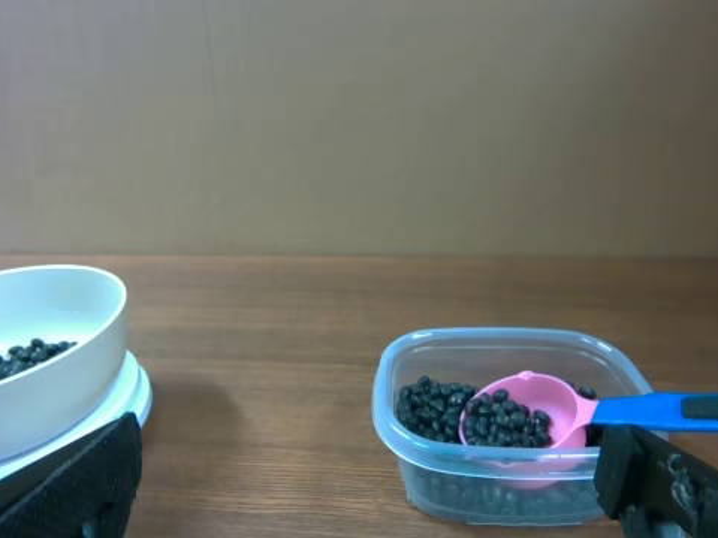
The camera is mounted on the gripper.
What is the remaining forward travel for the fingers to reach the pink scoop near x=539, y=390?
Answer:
7.4 inches
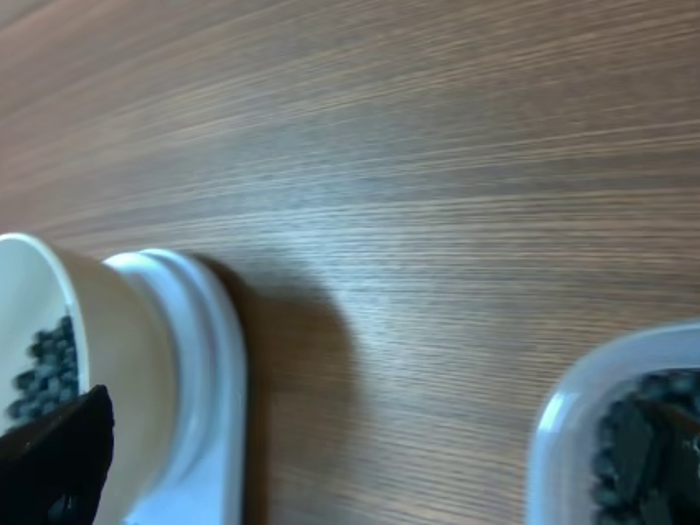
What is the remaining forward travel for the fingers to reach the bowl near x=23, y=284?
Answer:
7.8 inches
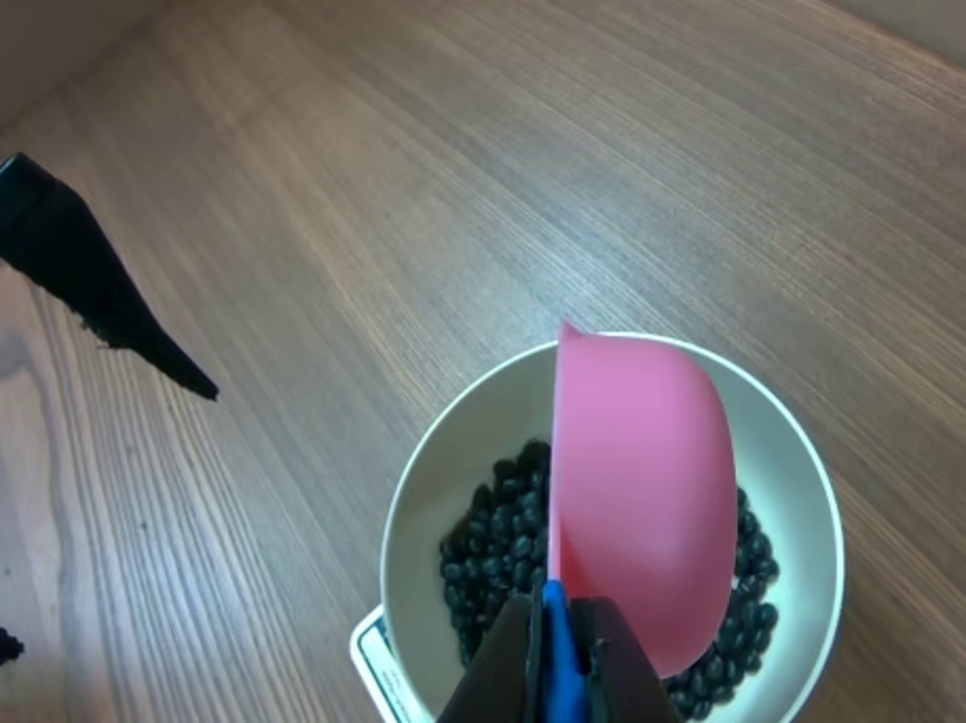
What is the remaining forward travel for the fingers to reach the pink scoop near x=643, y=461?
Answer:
1.3 inches
